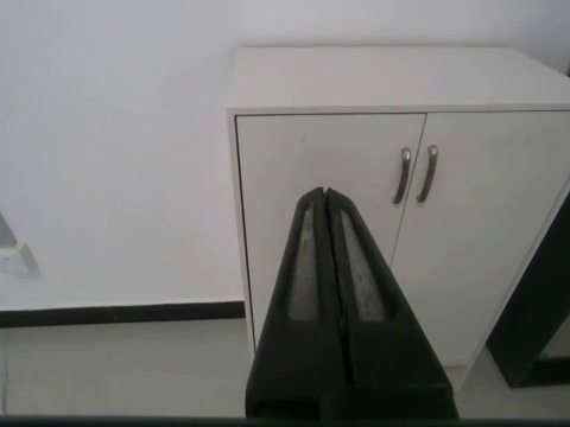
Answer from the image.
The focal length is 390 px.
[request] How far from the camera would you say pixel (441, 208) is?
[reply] Approx. 61.3 cm
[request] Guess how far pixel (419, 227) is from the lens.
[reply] Approx. 63.6 cm
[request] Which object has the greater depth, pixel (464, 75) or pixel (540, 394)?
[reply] Pixel (540, 394)
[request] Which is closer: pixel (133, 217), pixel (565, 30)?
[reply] Pixel (565, 30)
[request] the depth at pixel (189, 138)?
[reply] Approx. 82.2 cm
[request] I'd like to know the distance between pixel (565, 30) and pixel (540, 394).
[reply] Approx. 91.0 cm
